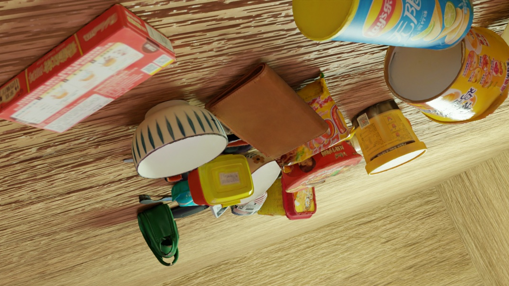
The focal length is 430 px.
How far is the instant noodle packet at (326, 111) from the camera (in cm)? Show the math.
Endpoints: (276, 160), (346, 124)
Real span ≈ 11.3 cm
Span in the image = √((346 − 276)² + (160 − 124)²) = 79 px
Depth = focal length × real span / span in the image = 430 × 11.3 / 79 = 61.5 cm
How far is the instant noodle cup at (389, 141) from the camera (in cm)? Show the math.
Endpoints: (373, 104), (399, 166)
Real span ≈ 13.0 cm
Span in the image = √((399 − 373)² + (166 − 104)²) = 67 px
Depth = focal length × real span / span in the image = 430 × 13.0 / 67 = 83.4 cm
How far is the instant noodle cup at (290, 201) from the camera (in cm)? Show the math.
Endpoints: (258, 211), (315, 211)
Real span ≈ 14.4 cm
Span in the image = 315 − 258 = 57 px
Depth = focal length × real span / span in the image = 430 × 14.4 / 57 = 108.6 cm
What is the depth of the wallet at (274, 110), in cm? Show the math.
Endpoints: (238, 79), (303, 144)
Real span ≈ 11.9 cm
Span in the image = √((303 − 238)² + (144 − 79)²) = 92 px
Depth = focal length × real span / span in the image = 430 × 11.9 / 92 = 55.6 cm
